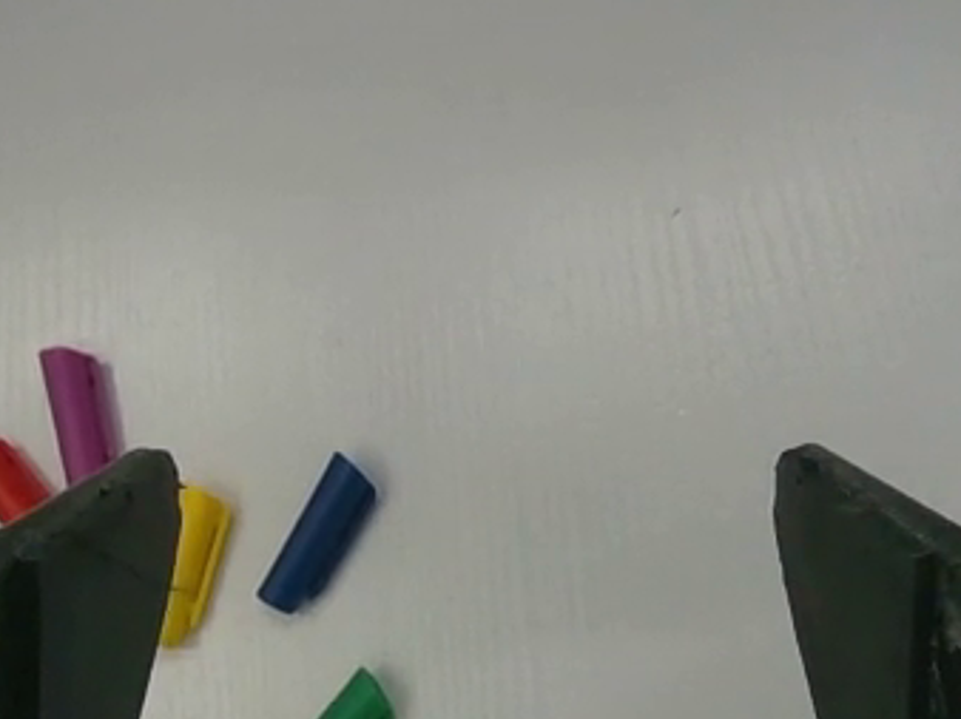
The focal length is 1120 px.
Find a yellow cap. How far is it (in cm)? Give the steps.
Pixel: (200, 510)
Endpoints: (187, 638), (206, 491)
Size in pixels = sqrt((206 - 187)^2 + (638 - 491)^2) = 148 px
Real size: about 3.8 cm
Depth = focal length * real size / size in pixels = 1120 * 3.8 / 148 = 28.8 cm
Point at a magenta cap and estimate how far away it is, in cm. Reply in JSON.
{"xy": [75, 379], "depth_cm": 30.1}
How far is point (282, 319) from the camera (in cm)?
30.5
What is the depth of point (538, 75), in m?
0.31
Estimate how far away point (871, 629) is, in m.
0.11
